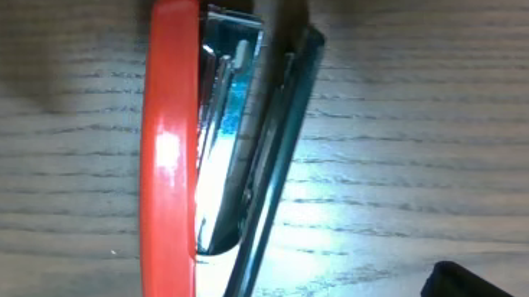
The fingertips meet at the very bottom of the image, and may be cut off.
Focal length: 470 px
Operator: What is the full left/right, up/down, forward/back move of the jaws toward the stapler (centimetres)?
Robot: 0.5 cm right, then 0.5 cm up, then 3.1 cm forward
